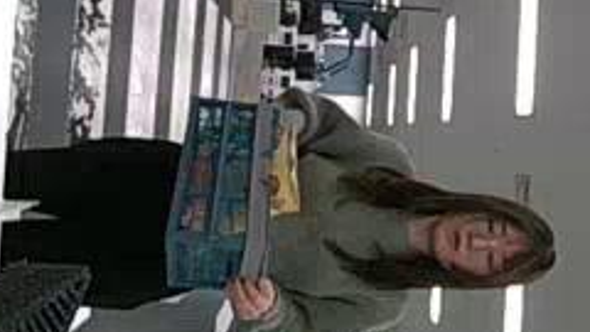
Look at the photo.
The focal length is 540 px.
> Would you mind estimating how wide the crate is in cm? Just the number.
15.4
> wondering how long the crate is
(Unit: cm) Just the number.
33.1
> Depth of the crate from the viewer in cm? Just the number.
89.3
